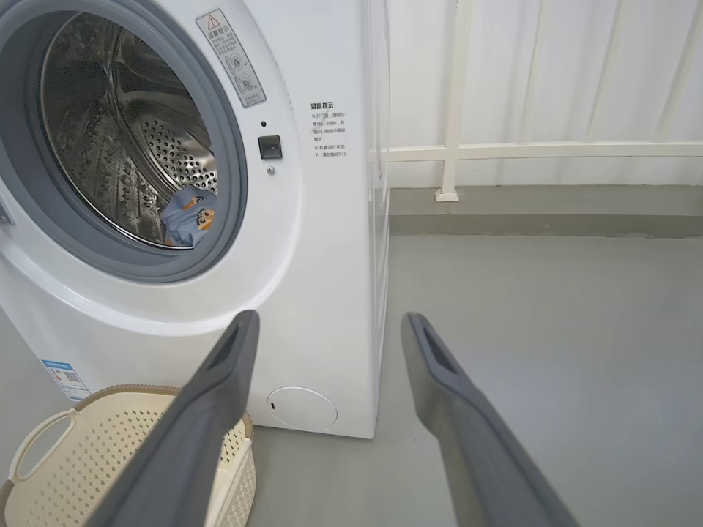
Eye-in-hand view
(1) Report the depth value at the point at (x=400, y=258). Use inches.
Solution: 40 in
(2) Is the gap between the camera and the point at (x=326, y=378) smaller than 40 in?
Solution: yes
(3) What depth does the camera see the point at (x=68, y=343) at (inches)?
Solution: 20 in
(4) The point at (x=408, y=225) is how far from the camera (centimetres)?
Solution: 108 cm
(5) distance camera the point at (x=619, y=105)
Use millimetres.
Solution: 980 mm
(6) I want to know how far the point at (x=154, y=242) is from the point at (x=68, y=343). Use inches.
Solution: 9 in
